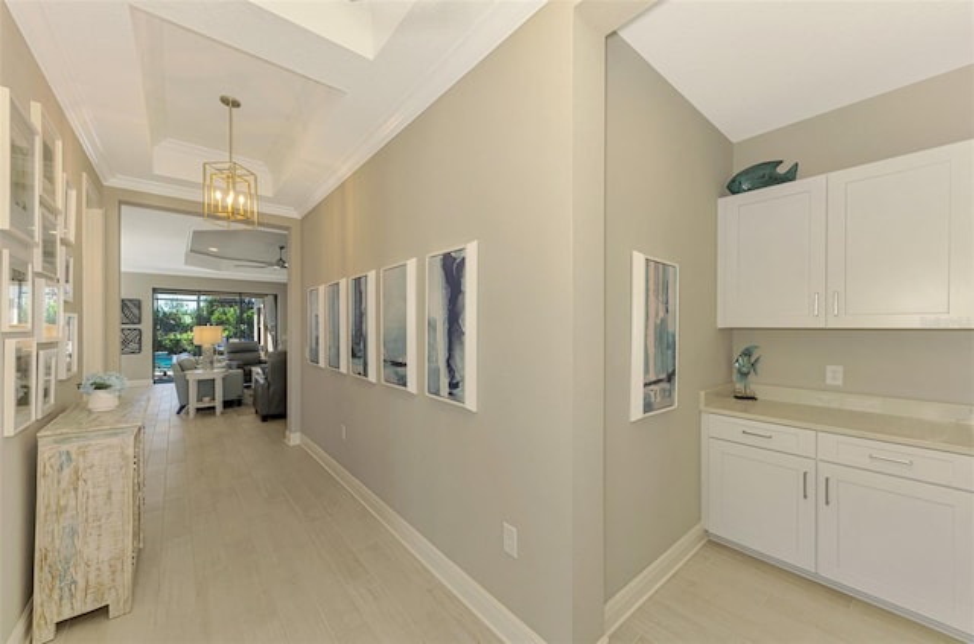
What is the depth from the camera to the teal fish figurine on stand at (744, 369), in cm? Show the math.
Edges: (748, 344), (743, 399)
Actual span parallel to the image plane ≈ 37.2 cm
Span in the image = sqrt((748 - 743)^2 + (399 - 344)^2) = 55 px
Focal length ≈ 410 px
Distance from the camera = focal length * actual span / span in the image = 410 * 37.2 / 55 = 277.3 cm
